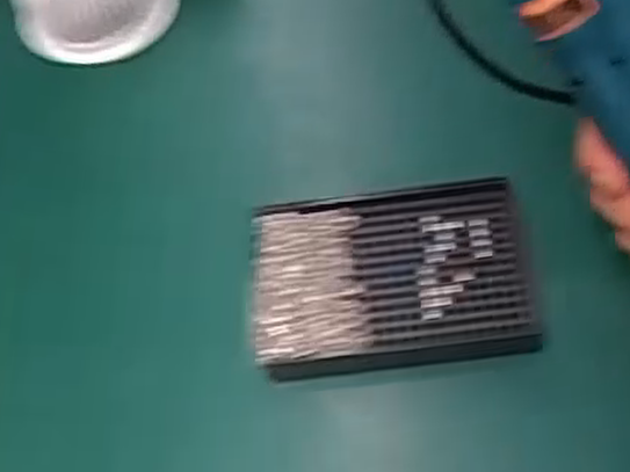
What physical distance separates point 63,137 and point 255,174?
0.112 metres

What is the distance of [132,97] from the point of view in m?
0.553

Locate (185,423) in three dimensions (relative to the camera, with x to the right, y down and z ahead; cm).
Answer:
(-7.2, 10.4, 51.4)

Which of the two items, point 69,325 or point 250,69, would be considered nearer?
point 69,325

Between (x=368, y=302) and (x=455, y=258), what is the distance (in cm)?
5.0

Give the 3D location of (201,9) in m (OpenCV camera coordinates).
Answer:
(-0.071, -0.141, 0.577)

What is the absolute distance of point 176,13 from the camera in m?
0.571

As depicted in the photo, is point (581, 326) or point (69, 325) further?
point (69, 325)

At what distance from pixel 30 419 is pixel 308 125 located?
0.747 ft

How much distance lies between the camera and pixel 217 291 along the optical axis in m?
0.529

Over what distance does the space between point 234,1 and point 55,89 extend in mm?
123

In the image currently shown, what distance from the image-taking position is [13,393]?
487 mm

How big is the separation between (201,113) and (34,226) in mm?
116

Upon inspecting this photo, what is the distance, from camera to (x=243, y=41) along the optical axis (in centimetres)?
57.1

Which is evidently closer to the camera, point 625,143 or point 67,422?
point 625,143

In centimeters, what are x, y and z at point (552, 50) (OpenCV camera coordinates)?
(9.9, -7.7, 38.1)

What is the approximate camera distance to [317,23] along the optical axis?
1.906 ft

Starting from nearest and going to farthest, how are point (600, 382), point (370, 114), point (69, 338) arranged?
point (600, 382) < point (69, 338) < point (370, 114)

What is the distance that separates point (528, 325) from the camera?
1.476ft

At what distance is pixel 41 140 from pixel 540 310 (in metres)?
0.290

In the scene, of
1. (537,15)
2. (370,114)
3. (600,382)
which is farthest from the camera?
(370,114)

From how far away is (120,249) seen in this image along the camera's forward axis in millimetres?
522

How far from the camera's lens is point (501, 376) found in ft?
1.470
